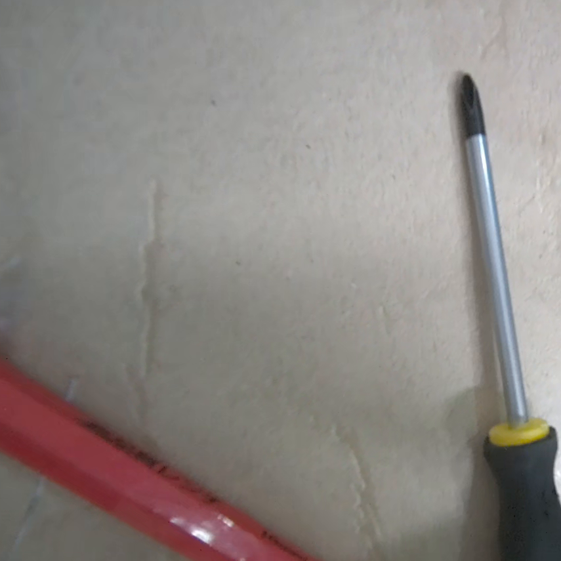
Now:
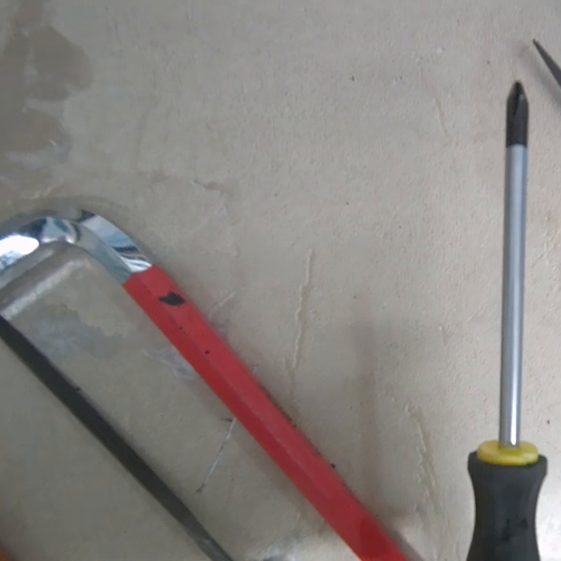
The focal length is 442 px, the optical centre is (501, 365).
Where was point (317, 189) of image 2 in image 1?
[157, 76]
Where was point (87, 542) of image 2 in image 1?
out of view
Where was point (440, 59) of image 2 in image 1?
out of view
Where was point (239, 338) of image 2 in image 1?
[38, 334]
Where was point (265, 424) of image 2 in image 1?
[89, 479]
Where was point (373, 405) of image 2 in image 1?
[280, 429]
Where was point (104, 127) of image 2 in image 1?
out of view
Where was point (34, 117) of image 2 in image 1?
out of view
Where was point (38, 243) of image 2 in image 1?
out of view
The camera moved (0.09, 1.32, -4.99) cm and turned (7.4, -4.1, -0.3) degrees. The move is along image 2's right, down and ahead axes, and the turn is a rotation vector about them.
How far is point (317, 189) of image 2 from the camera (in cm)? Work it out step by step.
Same point in image 1: (157, 76)
Lens distortion: small, but non-square pixels can throw off triangulation
Depth by eye: about 14.3 cm
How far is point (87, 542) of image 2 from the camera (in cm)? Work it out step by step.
Same point in image 1: out of view, so can't triangulate
Depth by eye: about 13.2 cm
